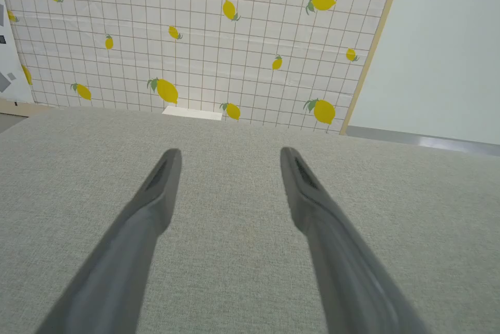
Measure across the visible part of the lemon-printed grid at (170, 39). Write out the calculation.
Real size ≈ 123.5 cm
Opposite edges: (13, 24), (365, 58)
Size in the image = √((365 - 13)² + (58 - 24)²) = 354 px
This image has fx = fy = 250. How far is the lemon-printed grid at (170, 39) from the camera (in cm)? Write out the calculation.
Distance = focal length × real size / size in the image = 250 × 123.5 / 354 = 87.2 cm
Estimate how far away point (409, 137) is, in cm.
111.9
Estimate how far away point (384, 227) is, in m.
0.250
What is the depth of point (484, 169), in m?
0.380
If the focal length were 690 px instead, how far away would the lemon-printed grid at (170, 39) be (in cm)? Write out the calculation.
Distance = focal length × real size / size in the image = 690 × 123.5 / 354 = 240.7 cm
